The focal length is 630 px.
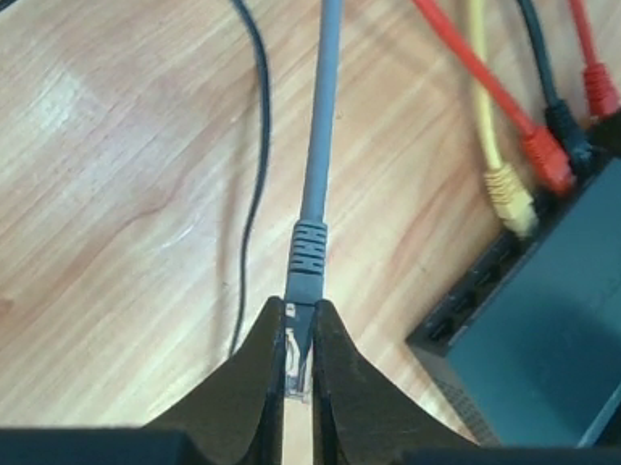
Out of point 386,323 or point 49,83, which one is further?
point 386,323

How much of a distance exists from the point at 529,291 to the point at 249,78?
0.486 ft

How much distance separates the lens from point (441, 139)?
26.7 centimetres

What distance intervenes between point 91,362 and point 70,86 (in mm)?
89

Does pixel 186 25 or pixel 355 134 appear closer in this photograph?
pixel 186 25

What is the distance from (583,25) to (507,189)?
93mm

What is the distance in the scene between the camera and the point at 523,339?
27.1 cm

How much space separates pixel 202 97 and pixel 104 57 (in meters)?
0.034

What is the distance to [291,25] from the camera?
22.7cm

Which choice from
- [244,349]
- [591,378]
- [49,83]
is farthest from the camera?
[591,378]

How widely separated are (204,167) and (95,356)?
7.3 cm

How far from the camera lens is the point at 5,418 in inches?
7.64

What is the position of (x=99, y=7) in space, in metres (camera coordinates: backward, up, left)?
(-0.194, 0.070, 0.066)

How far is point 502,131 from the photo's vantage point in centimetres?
28.4

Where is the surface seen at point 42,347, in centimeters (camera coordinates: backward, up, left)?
(-19.7, -3.6, 8.5)

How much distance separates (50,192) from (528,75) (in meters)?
0.213

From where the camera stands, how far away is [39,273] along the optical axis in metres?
0.194

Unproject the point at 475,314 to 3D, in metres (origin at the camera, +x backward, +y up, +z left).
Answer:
(-0.256, -0.033, -0.067)

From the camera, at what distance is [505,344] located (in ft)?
0.872

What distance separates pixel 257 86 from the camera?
0.732 feet

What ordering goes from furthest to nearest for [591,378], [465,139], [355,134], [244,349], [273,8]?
[591,378] > [465,139] > [355,134] > [273,8] > [244,349]

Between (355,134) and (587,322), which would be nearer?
(355,134)

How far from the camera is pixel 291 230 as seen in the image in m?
0.237
